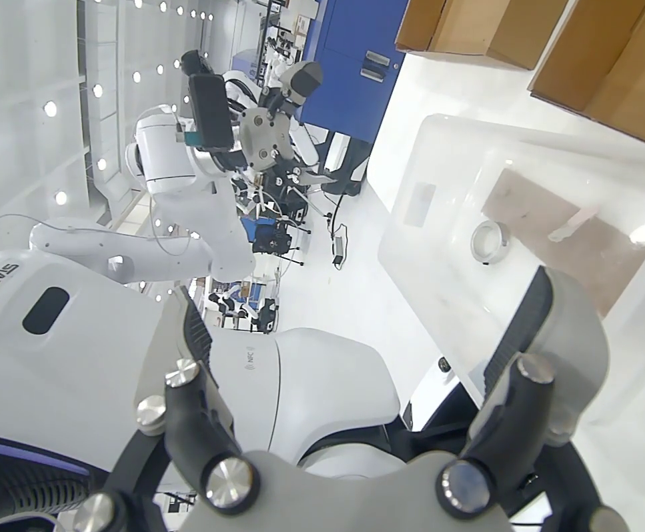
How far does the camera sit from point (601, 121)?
25.6 centimetres

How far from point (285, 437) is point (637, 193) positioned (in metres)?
0.440

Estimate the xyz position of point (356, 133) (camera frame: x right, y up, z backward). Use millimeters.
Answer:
(175, 613, -1454)

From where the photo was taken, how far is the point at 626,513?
0.199m

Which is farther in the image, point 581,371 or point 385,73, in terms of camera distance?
point 385,73

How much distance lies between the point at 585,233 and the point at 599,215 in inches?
0.71

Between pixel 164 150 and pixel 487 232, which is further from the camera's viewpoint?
pixel 164 150

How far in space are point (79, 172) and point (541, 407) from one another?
5.781 m

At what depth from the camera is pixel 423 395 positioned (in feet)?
3.236

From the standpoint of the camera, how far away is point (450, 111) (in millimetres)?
482

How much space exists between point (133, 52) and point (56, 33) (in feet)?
5.093

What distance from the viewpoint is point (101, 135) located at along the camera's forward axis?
15.769 ft

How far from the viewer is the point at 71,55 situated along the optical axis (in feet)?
12.746

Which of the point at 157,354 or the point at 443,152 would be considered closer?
the point at 157,354

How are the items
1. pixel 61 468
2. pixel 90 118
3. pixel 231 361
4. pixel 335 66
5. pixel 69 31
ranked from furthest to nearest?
1. pixel 90 118
2. pixel 69 31
3. pixel 335 66
4. pixel 231 361
5. pixel 61 468

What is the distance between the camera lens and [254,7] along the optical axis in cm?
567.3

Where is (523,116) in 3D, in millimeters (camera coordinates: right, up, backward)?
(234, 173, -348)

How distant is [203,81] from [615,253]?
382 millimetres

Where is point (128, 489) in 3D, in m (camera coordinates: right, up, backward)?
(-0.043, -0.050, -0.070)

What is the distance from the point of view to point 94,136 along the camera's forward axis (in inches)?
185.94

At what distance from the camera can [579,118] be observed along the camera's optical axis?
28.1 centimetres

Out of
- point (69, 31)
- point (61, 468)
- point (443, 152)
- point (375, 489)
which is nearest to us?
point (375, 489)

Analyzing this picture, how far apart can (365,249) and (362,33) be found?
1498 mm
